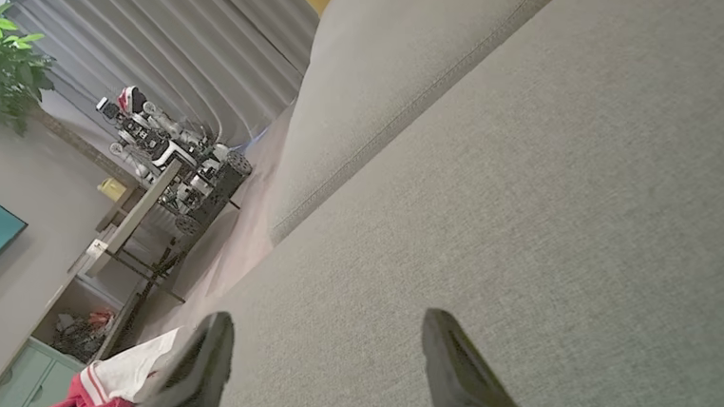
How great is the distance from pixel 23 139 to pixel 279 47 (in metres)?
1.94

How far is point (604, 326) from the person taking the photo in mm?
188

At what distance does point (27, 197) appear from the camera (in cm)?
284.4

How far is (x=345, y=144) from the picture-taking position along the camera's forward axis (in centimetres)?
74.0

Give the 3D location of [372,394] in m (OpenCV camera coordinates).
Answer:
(0.006, 0.104, 0.250)

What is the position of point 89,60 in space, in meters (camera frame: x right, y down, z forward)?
(-2.118, -1.119, 3.592)

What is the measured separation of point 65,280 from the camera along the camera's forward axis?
8.058ft

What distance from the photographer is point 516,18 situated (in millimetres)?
634

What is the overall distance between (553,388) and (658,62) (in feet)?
0.60

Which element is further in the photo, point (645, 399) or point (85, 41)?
point (85, 41)

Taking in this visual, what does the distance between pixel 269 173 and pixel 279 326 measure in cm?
246.7

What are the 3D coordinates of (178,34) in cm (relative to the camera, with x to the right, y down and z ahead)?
(-138.4, -126.8, 355.9)

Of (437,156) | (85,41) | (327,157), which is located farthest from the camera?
(85,41)

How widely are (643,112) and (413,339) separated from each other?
16.1cm

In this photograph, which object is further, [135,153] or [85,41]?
[85,41]

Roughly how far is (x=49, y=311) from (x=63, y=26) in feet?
7.47

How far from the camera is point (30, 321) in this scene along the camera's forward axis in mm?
2402

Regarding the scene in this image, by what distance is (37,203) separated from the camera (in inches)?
113.25

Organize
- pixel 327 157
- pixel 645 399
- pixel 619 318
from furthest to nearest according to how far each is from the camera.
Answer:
pixel 327 157
pixel 619 318
pixel 645 399

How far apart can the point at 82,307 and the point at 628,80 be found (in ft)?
9.38

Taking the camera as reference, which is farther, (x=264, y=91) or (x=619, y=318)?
(x=264, y=91)

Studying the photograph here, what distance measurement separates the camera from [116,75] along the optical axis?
366.8cm

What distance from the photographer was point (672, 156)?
0.717 ft
